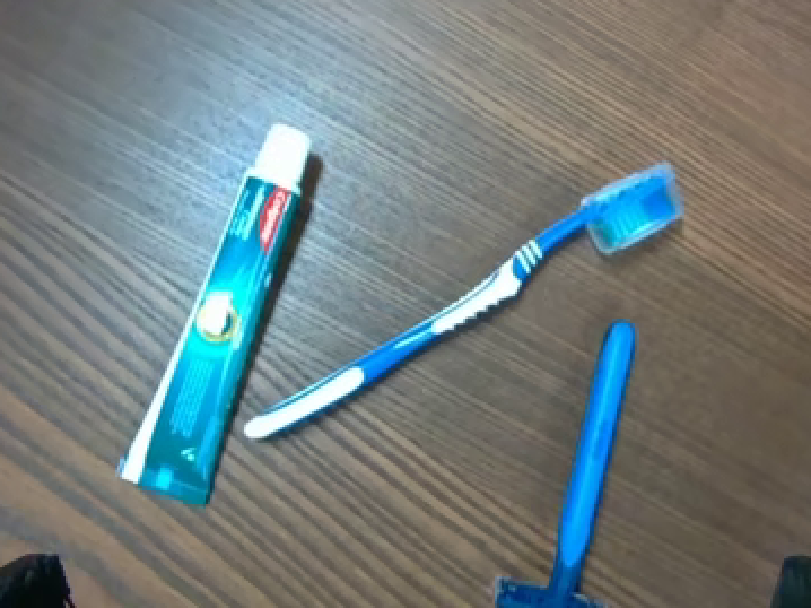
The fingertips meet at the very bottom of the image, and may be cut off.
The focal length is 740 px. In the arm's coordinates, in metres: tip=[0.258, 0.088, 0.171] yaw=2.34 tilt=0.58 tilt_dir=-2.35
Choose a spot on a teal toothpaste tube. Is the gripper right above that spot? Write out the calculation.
Teal toothpaste tube: at (168, 464)
Going straight down, the gripper lands at: (426, 481)
Offset right in the picture: about -0.096 m
Offset up in the picture: about 0.006 m
Picture right, in the arm's axes = (cos(yaw), sin(yaw)) = (cos(2.34), sin(2.34)) = (-0.696, 0.718)
Picture up, in the arm's axes = (-sin(yaw), cos(yaw)) = (-0.718, -0.696)
Move = offset right * picture right + offset up * picture up = -0.096 * (-0.696, 0.718) + 0.006 * (-0.718, -0.696) = (0.063, -0.073) m
New position = tip + move = (0.258, 0.088) + (0.063, -0.073) = (0.321, 0.015) m
Distance to move = sqrt(0.063^2 + (-0.073)^2) = 0.096 m
Lined up (within 0.02 m)? 0.096 >= 0.02, so no
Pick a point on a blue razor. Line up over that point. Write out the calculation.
Blue razor: at (554, 604)
Going straight down, the gripper lands at: (426, 481)
Offset right in the picture: about 0.047 m
Offset up in the picture: about -0.042 m
Picture right, in the arm's axes = (cos(yaw), sin(yaw)) = (cos(2.34), sin(2.34)) = (-0.696, 0.718)
Picture up, in the arm's axes = (-sin(yaw), cos(yaw)) = (-0.718, -0.696)
Move = offset right * picture right + offset up * picture up = 0.047 * (-0.696, 0.718) + (-0.042) * (-0.718, -0.696) = (-0.003, 0.063) m
New position = tip + move = (0.258, 0.088) + (-0.003, 0.063) = (0.255, 0.151) m
Distance to move = sqrt((-0.003)^2 + 0.063^2) = 0.063 m
Lined up already (within 0.02 m)? 0.063 >= 0.02, so no
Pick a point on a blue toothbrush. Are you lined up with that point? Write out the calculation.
Blue toothbrush: at (631, 209)
Going straight down, the gripper lands at: (426, 481)
Offset right in the picture: about 0.076 m
Offset up in the picture: about 0.103 m
Picture right, in the arm's axes = (cos(yaw), sin(yaw)) = (cos(2.34), sin(2.34)) = (-0.696, 0.718)
Picture up, in the arm's axes = (-sin(yaw), cos(yaw)) = (-0.718, -0.696)
Move = offset right * picture right + offset up * picture up = 0.076 * (-0.696, 0.718) + 0.103 * (-0.718, -0.696) = (-0.127, -0.017) m
New position = tip + move = (0.258, 0.088) + (-0.127, -0.017) = (0.131, 0.071) m
Distance to move = sqrt((-0.127)^2 + (-0.017)^2) = 0.128 m
Lined up (within 0.02 m)? 0.128 >= 0.02, so no
